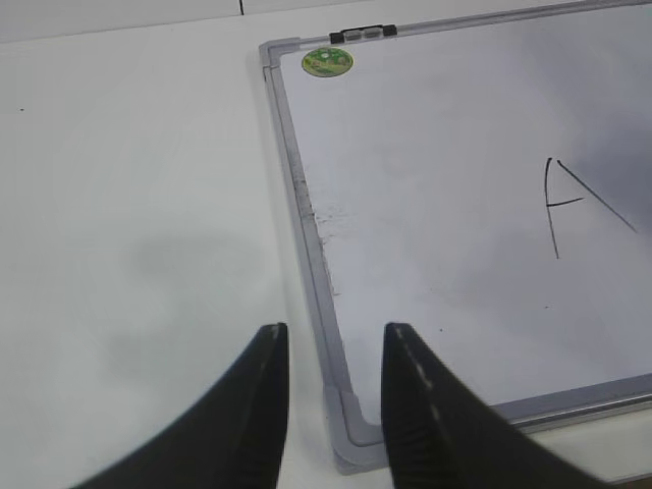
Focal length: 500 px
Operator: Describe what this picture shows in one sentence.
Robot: A small whiteboard with a grey frame and a few black marker strokes lies on a white surface, with two dark gripper fingers reaching in from the bottom.
Operator: How far back from the lens is the spot at (x=118, y=273)? Reply in plain English.
Robot: The spot at (x=118, y=273) has a depth from the camera of 37.6 cm.
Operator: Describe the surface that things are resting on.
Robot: It is a plain, smooth white tabletop.
Operator: the depth at the white table located at (x=132, y=204)? Reply in plain English.
Robot: From the look of it, the white table located at (x=132, y=204) is 42.0 cm from the camera.
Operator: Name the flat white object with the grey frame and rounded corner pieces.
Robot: a whiteboard
